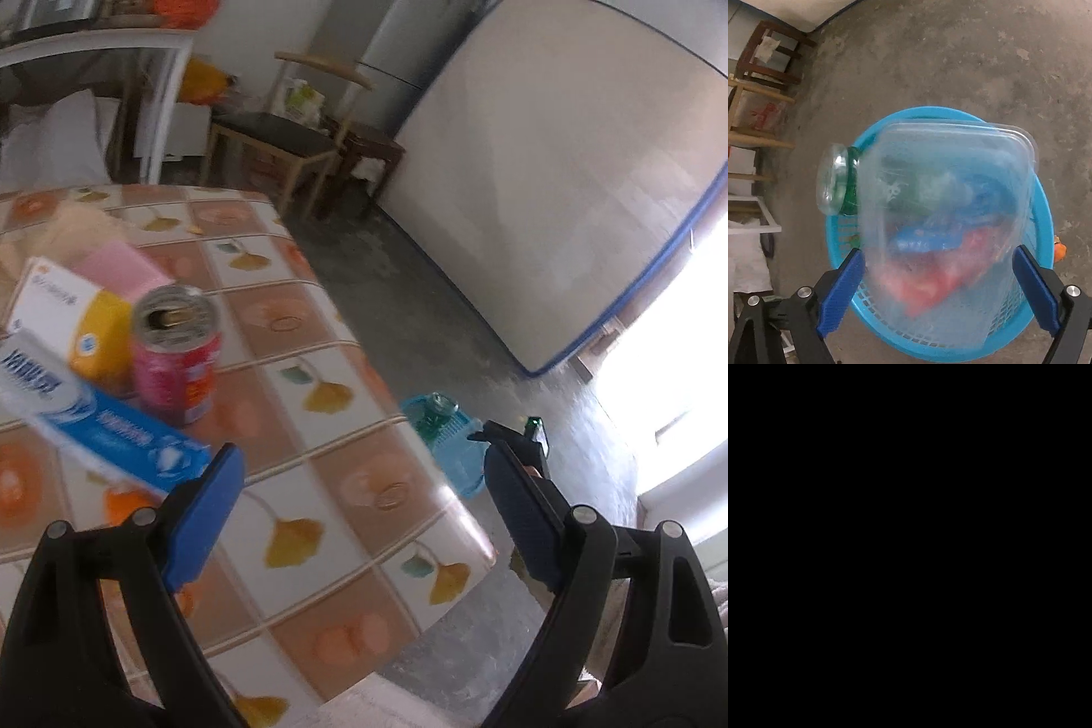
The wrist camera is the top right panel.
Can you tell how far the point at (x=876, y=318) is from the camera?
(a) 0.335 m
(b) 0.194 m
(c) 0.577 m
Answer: (b)
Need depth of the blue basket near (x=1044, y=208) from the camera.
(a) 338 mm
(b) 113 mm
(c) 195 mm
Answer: (b)
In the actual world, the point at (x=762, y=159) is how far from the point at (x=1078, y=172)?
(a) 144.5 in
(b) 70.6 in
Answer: (b)
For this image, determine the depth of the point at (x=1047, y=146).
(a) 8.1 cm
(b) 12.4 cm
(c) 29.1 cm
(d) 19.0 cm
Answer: (c)
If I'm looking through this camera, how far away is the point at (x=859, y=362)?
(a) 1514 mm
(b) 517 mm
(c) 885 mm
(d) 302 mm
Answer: (b)
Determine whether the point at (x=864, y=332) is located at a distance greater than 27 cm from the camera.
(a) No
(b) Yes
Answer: (b)
